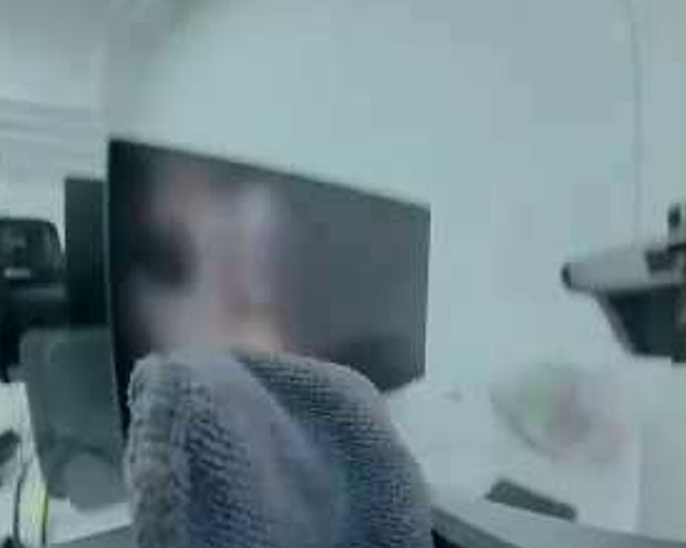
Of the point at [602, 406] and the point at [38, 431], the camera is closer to the point at [38, 431].
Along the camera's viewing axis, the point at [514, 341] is 39.7 inches out.
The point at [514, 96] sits 39.8 inches from the camera.
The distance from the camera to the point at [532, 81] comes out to 38.4 inches.
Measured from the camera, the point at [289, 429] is 2.8 inches away.
